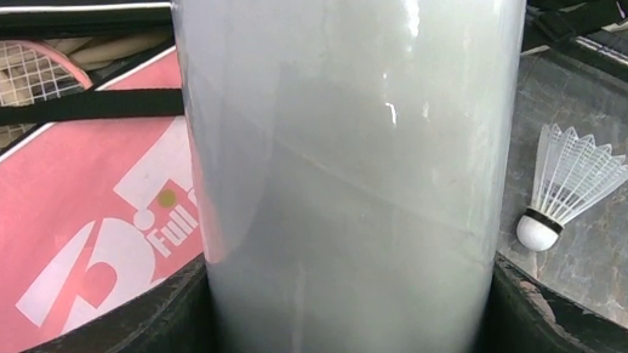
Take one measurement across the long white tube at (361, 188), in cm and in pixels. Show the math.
Physical span ≈ 5.5 cm
Edge pixels: (197, 188), (502, 188)
Apparent span = 502 − 197 = 305 px
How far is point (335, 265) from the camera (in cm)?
8.7
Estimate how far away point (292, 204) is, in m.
0.084
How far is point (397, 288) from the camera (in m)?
0.091
